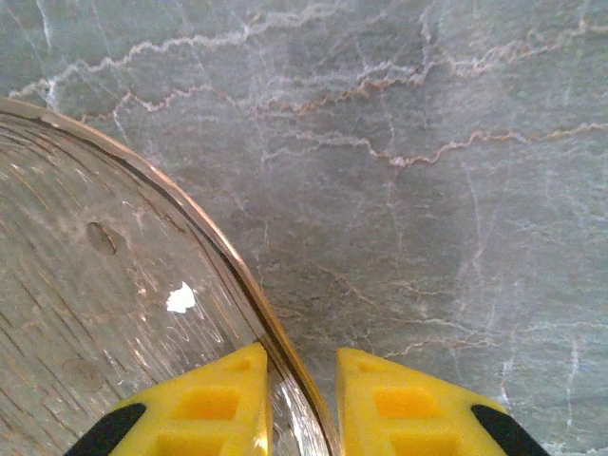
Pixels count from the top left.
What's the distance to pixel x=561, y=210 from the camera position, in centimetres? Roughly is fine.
The depth is 8 centimetres.
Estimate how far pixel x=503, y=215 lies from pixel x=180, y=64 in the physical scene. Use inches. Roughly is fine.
Just about 3 inches.
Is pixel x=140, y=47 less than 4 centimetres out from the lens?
No
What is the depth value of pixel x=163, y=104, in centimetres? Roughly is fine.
Its depth is about 8 centimetres.
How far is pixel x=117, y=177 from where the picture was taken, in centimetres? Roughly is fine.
8 centimetres or so.
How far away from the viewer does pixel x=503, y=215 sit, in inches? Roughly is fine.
The camera is 3 inches from pixel x=503, y=215.
